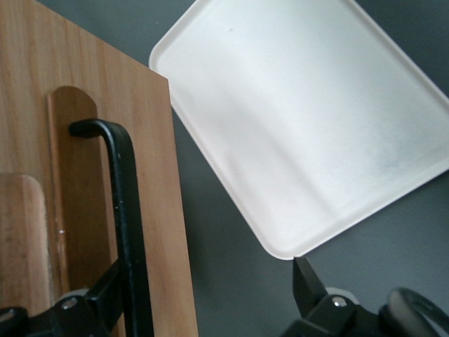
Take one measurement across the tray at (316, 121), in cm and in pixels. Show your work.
Actual size ≈ 27.9 cm
Edge pixels: (207, 159), (391, 40)
Size in the image = √((391 - 207)² + (159 - 40)²) = 219 px
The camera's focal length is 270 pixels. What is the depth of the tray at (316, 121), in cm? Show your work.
Distance from the camera = focal length × actual size / size in the image = 270 × 27.9 / 219 = 34.4 cm
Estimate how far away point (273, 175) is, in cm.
36.9
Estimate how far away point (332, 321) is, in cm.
8.5
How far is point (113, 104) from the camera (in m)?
0.19
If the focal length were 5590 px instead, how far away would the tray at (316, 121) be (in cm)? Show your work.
Distance from the camera = focal length × actual size / size in the image = 5590 × 27.9 / 219 = 712.2 cm
